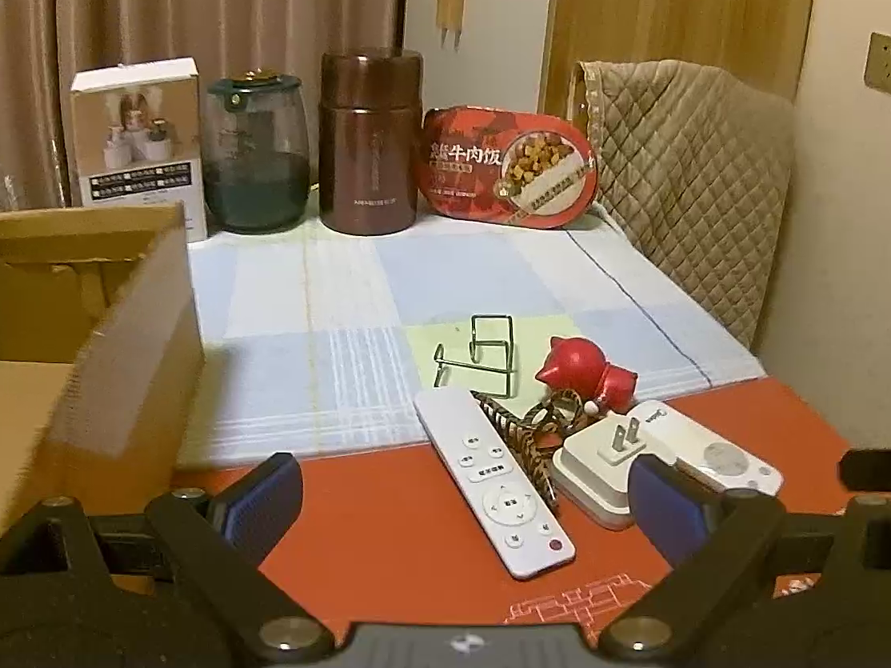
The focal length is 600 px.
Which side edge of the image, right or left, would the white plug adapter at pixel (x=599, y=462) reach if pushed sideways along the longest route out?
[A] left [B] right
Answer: [A] left
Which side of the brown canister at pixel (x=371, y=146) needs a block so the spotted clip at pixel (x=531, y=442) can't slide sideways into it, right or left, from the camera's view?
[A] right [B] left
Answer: [A] right
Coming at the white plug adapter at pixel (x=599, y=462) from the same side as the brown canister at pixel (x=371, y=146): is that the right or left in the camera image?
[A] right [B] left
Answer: [B] left
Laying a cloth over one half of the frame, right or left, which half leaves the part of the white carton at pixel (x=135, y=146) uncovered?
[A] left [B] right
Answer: [B] right
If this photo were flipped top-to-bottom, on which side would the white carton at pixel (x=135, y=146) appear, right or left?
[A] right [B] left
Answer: [B] left
